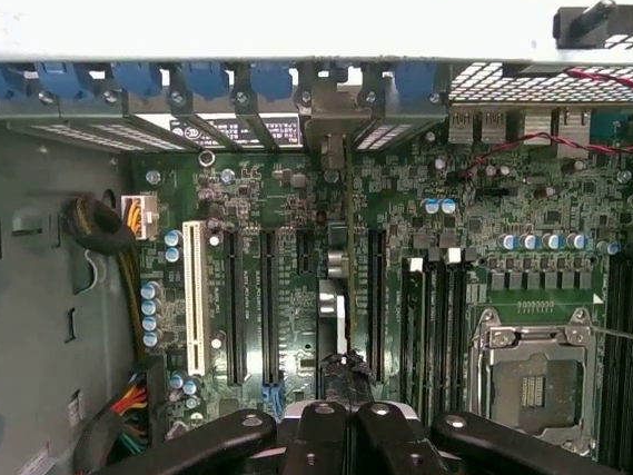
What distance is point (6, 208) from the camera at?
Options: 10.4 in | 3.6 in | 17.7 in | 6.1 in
6.1 in
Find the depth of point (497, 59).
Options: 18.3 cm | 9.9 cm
9.9 cm
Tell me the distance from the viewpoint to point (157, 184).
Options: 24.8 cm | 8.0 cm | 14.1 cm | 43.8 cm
24.8 cm
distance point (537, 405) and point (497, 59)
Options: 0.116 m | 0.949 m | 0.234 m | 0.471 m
0.234 m
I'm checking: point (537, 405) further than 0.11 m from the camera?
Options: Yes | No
Yes
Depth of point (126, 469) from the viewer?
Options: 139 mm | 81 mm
81 mm
